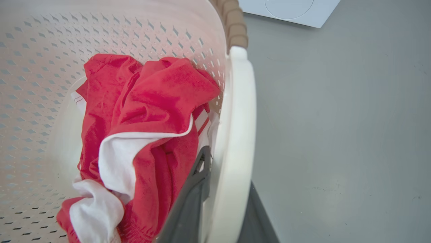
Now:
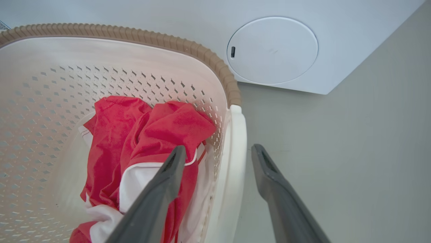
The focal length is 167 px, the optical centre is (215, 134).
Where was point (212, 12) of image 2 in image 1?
out of view
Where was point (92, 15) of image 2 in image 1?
out of view
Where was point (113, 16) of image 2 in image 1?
out of view
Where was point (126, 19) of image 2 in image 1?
out of view
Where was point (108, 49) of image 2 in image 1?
out of view
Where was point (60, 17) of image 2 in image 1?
out of view
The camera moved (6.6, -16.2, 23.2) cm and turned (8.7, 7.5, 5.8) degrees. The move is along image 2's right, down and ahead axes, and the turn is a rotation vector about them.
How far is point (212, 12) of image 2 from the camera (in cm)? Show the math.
In image 1: out of view, so can't triangulate
Depth ~ 20.1 cm
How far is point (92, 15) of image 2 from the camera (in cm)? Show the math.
In image 1: out of view, so can't triangulate
Depth ~ 22.4 cm
